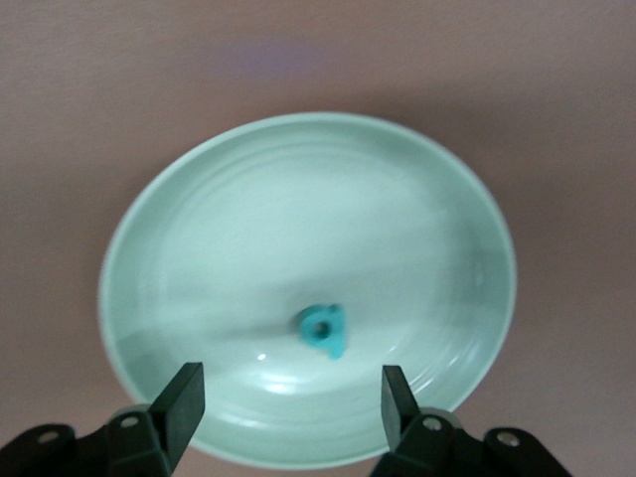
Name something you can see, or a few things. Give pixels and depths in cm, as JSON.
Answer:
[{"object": "green plate", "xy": [200, 229], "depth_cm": 18.4}]

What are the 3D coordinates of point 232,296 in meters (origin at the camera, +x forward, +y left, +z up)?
(0.201, 0.046, -0.029)

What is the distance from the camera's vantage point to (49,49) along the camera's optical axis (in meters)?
0.154

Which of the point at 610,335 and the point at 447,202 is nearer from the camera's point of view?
the point at 447,202

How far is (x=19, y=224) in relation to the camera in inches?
7.09

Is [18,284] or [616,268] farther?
[616,268]

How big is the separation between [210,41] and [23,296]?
15.8 cm

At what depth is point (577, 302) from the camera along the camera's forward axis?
22.5 cm

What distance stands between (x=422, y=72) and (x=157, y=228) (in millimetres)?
138

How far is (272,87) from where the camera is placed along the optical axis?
0.167 m

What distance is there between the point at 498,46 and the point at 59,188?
0.208 meters

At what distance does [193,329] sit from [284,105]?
12.4 centimetres

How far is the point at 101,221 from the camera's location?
0.183 metres

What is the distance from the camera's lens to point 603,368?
0.247 meters

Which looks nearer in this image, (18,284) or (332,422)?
(18,284)

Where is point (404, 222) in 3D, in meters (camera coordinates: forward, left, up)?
(0.192, -0.042, 0.009)

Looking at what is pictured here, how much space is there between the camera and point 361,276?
203 mm

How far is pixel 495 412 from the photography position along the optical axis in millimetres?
254
